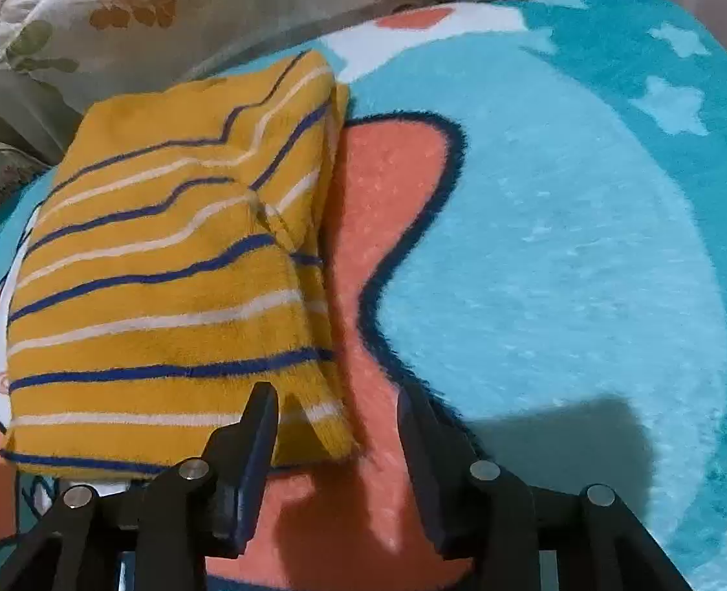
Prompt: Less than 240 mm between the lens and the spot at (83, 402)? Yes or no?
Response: Yes.

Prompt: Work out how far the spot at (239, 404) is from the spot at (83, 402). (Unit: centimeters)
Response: I'd say 7.9 cm.

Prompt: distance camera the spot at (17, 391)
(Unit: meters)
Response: Roughly 0.153 m from the viewpoint.

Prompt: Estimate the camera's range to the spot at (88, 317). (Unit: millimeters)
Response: About 151 mm.

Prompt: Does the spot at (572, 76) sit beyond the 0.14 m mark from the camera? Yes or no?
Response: Yes.

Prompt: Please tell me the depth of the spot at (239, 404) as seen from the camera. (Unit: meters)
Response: Its depth is about 0.135 m.

